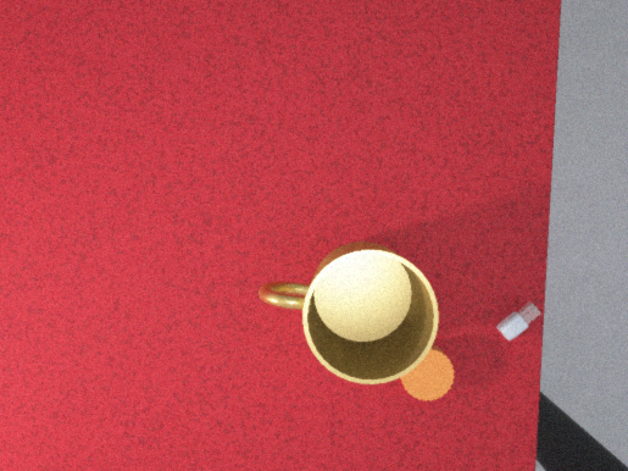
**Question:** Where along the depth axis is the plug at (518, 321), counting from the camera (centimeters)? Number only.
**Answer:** 40.7

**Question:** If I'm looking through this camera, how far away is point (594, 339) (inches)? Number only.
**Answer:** 42.8

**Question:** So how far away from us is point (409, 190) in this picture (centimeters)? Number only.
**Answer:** 42.1

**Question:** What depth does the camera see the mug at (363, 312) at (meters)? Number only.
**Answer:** 0.423

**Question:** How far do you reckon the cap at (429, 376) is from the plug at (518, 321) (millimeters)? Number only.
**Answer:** 88

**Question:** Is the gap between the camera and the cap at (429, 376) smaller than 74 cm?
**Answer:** Yes

